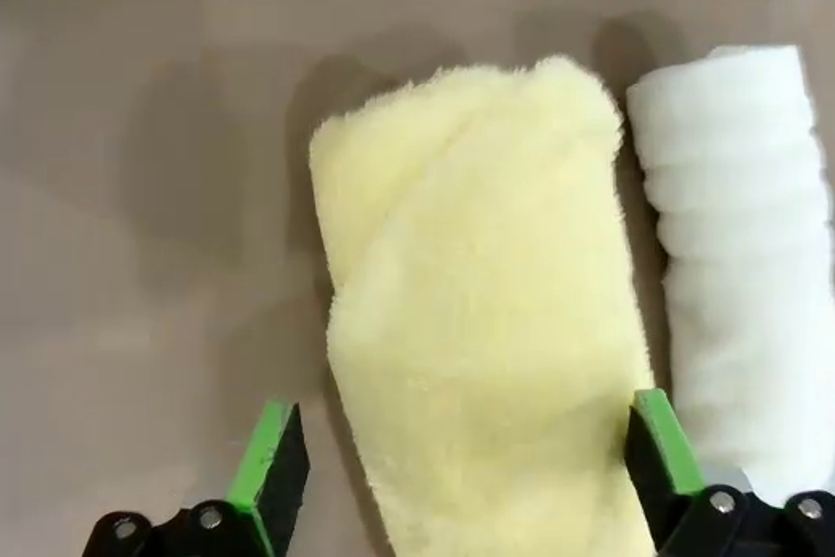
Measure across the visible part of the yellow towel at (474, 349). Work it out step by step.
True span ≈ 8.2 cm
Opposite edges: (330, 367), (643, 329)
Span in the image = √((643 − 330)² + (367 − 329)²) = 315 px
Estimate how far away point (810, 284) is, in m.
0.207
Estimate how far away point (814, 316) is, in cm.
20.7
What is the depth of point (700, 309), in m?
0.229
